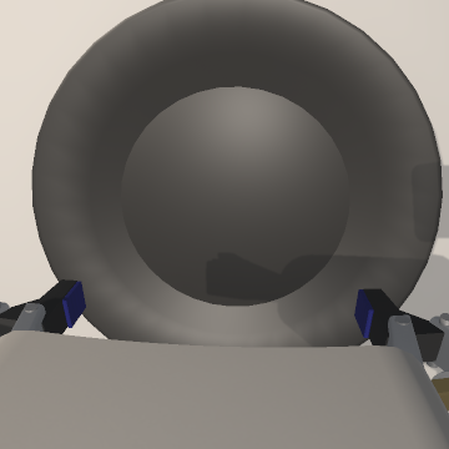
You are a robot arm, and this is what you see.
Prompt: Forward gap along the tool axis between gripper tips and the plate @ (236,176)? Measure in m.
Response: 0.099 m forward.

Prompt: from the fingertips, is pixel (263,166) under 0.04 m away
Response: No

Prompt: Check whether pixel (257,0) sits less than 0.22 m away from the jaw tips.
Response: Yes

Prompt: In the wrist cam, what up/down offset separates the end effector's pointing axis from the plate @ (236,176)? Measure in m.
Response: Moving 0.021 m up aligns it.

